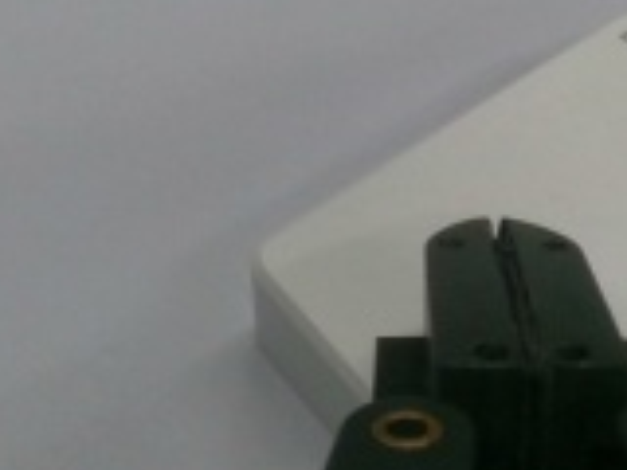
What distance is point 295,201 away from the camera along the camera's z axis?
156 mm

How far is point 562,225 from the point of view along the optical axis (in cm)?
12.3

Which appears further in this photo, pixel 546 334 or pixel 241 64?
pixel 241 64

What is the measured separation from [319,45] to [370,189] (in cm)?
6.0

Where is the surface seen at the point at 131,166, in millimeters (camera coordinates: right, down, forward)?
(-33, -12, 160)

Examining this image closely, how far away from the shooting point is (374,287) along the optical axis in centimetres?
11.8

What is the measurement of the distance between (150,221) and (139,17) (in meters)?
0.05

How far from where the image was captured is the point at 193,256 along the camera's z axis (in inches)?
5.88

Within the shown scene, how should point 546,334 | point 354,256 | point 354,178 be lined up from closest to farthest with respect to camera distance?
1. point 546,334
2. point 354,256
3. point 354,178

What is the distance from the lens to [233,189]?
0.516 ft

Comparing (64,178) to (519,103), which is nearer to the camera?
(519,103)

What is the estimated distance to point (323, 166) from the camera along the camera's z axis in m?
0.16

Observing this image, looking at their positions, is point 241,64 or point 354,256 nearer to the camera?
point 354,256

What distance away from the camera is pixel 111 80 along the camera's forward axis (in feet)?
0.56

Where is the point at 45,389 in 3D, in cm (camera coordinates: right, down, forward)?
(-4.1, 2.4, 13.7)

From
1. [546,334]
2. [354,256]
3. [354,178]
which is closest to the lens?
[546,334]

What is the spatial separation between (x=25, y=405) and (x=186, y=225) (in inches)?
1.56

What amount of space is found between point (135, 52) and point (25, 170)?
1.33 inches

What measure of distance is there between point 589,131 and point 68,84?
3.93 inches

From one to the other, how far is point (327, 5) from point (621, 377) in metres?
0.13

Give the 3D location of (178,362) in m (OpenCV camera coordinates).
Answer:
(-0.021, 0.020, 0.139)

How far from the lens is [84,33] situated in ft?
0.59

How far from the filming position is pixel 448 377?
0.08m
